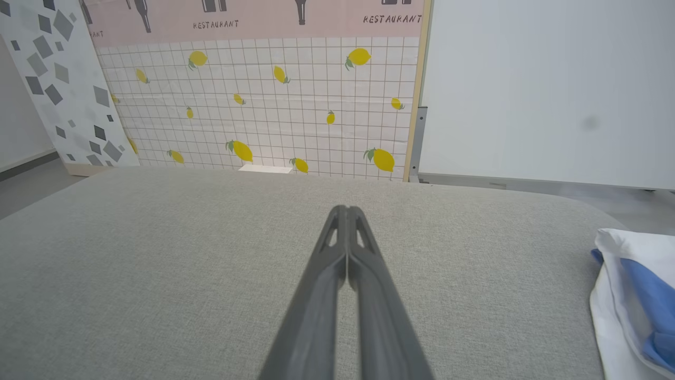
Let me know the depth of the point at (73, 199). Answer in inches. 18.7
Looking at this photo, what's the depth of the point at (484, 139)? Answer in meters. 1.047
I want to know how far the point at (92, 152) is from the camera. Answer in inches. 50.2
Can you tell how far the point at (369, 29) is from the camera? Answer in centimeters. 80.0
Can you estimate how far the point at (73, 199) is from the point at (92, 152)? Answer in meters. 1.114
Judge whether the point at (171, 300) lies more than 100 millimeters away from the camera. yes
